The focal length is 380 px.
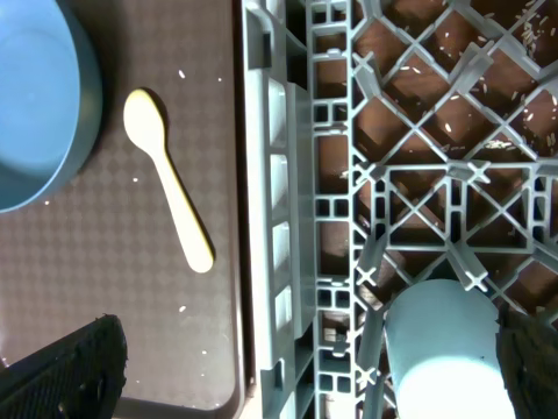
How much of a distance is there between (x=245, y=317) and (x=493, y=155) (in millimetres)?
222

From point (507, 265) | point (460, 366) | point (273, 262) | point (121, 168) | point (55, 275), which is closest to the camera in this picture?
point (460, 366)

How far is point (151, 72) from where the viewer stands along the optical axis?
1.030ft

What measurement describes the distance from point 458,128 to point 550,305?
13.4 cm

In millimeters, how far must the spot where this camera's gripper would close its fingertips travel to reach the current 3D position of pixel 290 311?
144

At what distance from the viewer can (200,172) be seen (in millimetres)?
312

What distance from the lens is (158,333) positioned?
1.130ft

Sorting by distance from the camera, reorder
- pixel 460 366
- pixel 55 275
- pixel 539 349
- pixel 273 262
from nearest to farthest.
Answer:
pixel 539 349 < pixel 460 366 < pixel 273 262 < pixel 55 275

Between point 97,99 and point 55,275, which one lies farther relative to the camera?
point 55,275

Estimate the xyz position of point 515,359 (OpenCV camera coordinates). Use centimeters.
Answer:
(5.6, 3.5, 8.5)

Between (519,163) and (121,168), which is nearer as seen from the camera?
(519,163)

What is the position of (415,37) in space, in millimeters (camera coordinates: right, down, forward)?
(92, -116, 247)

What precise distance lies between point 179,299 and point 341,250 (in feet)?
0.492

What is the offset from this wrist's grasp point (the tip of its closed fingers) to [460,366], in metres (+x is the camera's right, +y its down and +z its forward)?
(0.077, 0.037, 0.071)

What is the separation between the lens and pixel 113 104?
0.329 m

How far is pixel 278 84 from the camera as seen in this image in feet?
0.688

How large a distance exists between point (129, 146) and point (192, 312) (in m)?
0.152

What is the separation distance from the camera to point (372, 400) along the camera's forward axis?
23.6 cm

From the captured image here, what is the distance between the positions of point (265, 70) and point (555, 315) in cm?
23.6

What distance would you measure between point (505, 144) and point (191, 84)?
234mm

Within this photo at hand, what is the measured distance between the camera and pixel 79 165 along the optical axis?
0.325 metres

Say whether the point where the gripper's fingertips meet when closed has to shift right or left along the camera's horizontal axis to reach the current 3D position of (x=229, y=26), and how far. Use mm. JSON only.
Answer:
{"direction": "left", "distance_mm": 43}

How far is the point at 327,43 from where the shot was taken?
26.1cm

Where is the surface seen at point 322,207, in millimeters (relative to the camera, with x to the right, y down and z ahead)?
(32, -1, 276)

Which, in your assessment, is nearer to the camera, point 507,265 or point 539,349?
point 539,349

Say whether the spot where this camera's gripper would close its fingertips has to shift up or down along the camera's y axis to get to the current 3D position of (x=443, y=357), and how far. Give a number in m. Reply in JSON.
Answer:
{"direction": "down", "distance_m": 0.035}

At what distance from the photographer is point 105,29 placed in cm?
32.3
